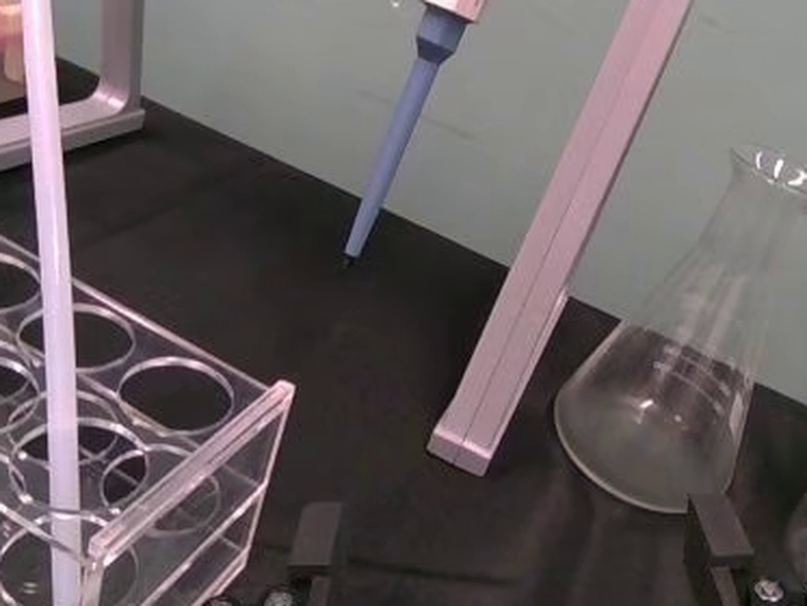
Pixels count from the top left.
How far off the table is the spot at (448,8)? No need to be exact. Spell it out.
Seventeen centimetres.
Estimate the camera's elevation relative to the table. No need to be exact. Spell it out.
Twenty-three centimetres.
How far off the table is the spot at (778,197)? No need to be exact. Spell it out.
Fourteen centimetres.
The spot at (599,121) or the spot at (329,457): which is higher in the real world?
The spot at (599,121).
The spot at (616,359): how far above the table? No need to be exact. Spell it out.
Five centimetres.
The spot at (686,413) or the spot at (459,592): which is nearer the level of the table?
The spot at (459,592).
